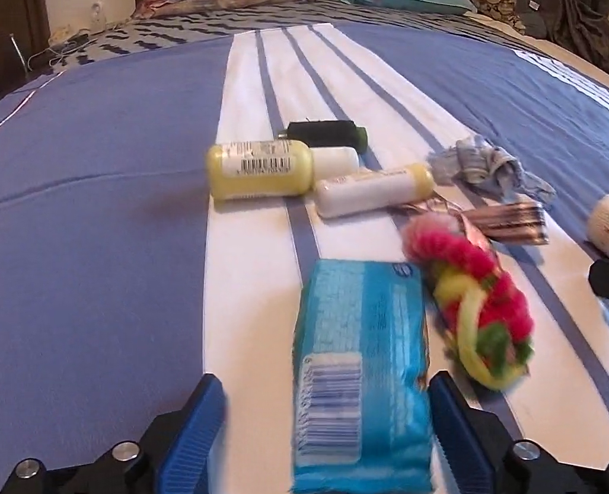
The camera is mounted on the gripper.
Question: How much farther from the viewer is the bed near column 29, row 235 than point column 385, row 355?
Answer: 0.085 meters, approximately.

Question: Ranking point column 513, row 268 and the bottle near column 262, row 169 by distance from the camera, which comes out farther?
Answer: The bottle near column 262, row 169 is further away.

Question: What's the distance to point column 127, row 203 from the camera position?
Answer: Roughly 0.207 meters.

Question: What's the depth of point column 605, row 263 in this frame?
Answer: About 0.128 meters.

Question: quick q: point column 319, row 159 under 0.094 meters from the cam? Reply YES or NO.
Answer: NO.

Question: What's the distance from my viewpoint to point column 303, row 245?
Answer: It's 0.174 meters away.

